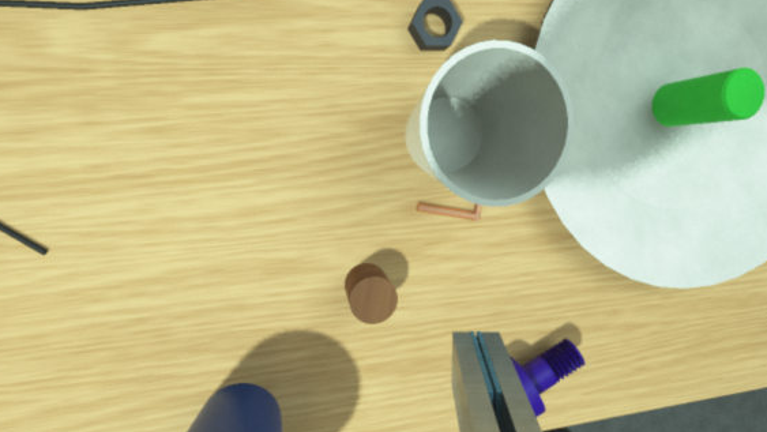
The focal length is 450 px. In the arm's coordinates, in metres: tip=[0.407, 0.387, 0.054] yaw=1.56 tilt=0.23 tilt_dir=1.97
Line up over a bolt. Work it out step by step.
Bolt: pixel (548, 371)
Spot straight below the gripper: (386, 252)
Error right in the image ≈ 0.094 m
Error up in the image ≈ -0.073 m
Image right, in the arm's axes = (cos(yaw), sin(yaw)) = (cos(1.56), sin(1.56)) = (0.011, 1.000)
Image up, in the arm's axes = (-sin(yaw), cos(yaw)) = (-1.000, 0.011)
Move = error right × image right + error up × image up = 0.094 × (0.011, 1.000) + (-0.073) × (-1.000, 0.011) = (0.074, 0.093) m
Target = tip + move = (0.407, 0.387) + (0.074, 0.093) = (0.481, 0.480) m
Length of the move = √(0.074² + 0.093²) = 0.119 m
Lined up before moving (within 0.02 m)? 0.119 ≥ 0.02, so no
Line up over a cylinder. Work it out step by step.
Cylinder: pixel (369, 293)
Spot straight below the gripper: (386, 252)
Error right in the image ≈ -0.015 m
Error up in the image ≈ -0.014 m
Image right, in the arm's axes = (cos(yaw), sin(yaw)) = (cos(1.56), sin(1.56)) = (0.011, 1.000)
Image up, in the arm's axes = (-sin(yaw), cos(yaw)) = (-1.000, 0.011)
Move = error right × image right + error up × image up = -0.015 × (0.011, 1.000) + (-0.014) × (-1.000, 0.011) = (0.014, -0.015) m
Target = tip + move = (0.407, 0.387) + (0.014, -0.015) = (0.421, 0.372) m
Length of the move = √(0.014² + (-0.015)²) = 0.021 m
Lined up before moving (within 0.02 m)? 0.021 ≥ 0.02, so no
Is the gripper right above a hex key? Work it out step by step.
Hex key: pixel (451, 211)
Spot straight below the gripper: (386, 252)
Error right in the image ≈ 0.040 m
Error up in the image ≈ 0.024 m
Image right, in the arm's axes = (cos(yaw), sin(yaw)) = (cos(1.56), sin(1.56)) = (0.011, 1.000)
Image up, in the arm's axes = (-sin(yaw), cos(yaw)) = (-1.000, 0.011)
Move = error right × image right + error up × image up = 0.040 × (0.011, 1.000) + 0.024 × (-1.000, 0.011) = (-0.024, 0.040) m
Target = tip + move = (0.407, 0.387) + (-0.024, 0.040) = (0.383, 0.427) m
Length of the move = √((-0.024)² + 0.040²) = 0.047 m
Lined up (within 0.02 m)? 0.047 ≥ 0.02, so no
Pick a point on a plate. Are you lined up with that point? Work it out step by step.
Plate: pixel (669, 30)
Spot straight below the gripper: (386, 252)
Error right in the image ≈ 0.189 m
Error up in the image ≈ 0.137 m
Image right, in the arm's axes = (cos(yaw), sin(yaw)) = (cos(1.56), sin(1.56)) = (0.011, 1.000)
Image up, in the arm's axes = (-sin(yaw), cos(yaw)) = (-1.000, 0.011)
Move = error right × image right + error up × image up = 0.189 × (0.011, 1.000) + 0.137 × (-1.000, 0.011) = (-0.135, 0.191) m
Target = tip + move = (0.407, 0.387) + (-0.135, 0.191) = (0.272, 0.578) m
Length of the move = √((-0.135)² + 0.191²) = 0.234 m
Lined up (within 0.02 m)? 0.234 ≥ 0.02, so no
